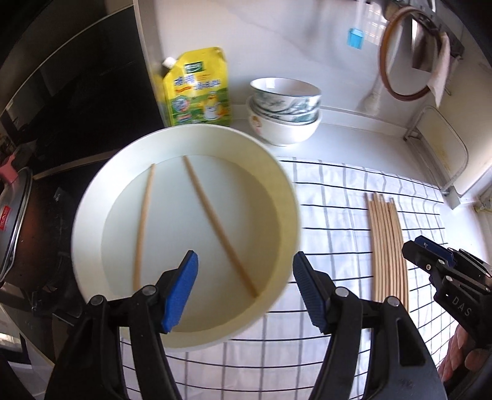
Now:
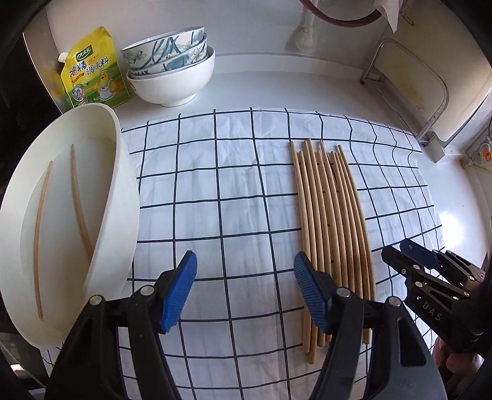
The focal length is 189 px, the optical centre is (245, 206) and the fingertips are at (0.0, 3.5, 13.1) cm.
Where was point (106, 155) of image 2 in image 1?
[235, 178]
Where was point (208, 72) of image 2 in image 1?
[314, 127]
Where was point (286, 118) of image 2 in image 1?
[364, 175]
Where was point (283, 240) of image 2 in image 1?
[364, 257]
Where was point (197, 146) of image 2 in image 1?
[310, 188]
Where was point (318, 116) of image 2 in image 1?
[382, 175]
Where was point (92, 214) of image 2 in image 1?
[234, 228]
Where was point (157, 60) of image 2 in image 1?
[291, 112]
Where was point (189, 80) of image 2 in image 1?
[304, 133]
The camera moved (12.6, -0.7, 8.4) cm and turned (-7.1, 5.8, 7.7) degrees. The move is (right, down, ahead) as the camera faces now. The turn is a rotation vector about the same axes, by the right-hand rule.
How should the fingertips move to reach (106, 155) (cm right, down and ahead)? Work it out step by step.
In image 1: (235, 178)
Lens distortion: too large to triangulate
Depth by eye ≈ 18.2 cm
Right of the camera ≈ -17.3 cm
Down from the camera ≈ -6.3 cm
Offset = (right, down, depth) - fingertips = (-17.3, -6.3, 18.2) - (0.0, 3.5, 13.1) = (-17.3, -9.8, 5.1) cm
Between the fingers? no
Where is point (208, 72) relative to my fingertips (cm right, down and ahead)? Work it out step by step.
In image 1: (314, 127)
Lens distortion: too large to triangulate
Depth by eye ≈ 21.3 cm
Right of the camera ≈ -5.2 cm
Down from the camera ≈ -18.7 cm
Offset = (right, down, depth) - fingertips = (-5.2, -18.7, 21.3) - (0.0, 3.5, 13.1) = (-5.2, -22.2, 8.2) cm
Between the fingers? no
